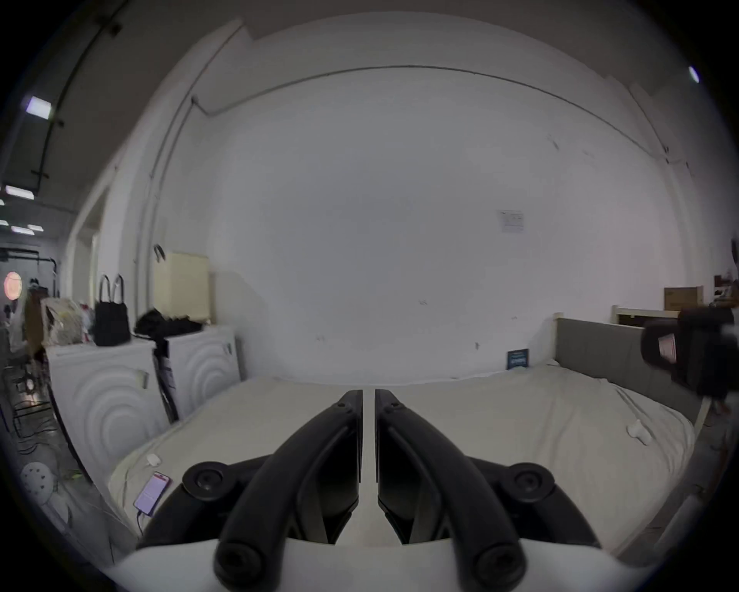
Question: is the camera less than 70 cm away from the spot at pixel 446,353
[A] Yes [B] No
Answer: [B] No

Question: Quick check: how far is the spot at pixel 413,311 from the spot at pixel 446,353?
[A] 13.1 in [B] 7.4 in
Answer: [A] 13.1 in

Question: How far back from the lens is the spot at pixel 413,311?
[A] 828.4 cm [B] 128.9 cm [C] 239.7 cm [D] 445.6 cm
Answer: [B] 128.9 cm

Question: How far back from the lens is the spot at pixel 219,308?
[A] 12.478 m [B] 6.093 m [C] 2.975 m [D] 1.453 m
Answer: [D] 1.453 m

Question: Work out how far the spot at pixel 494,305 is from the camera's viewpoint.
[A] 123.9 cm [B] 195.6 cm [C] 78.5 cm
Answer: [A] 123.9 cm

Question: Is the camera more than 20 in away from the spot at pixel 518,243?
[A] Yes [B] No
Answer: [A] Yes

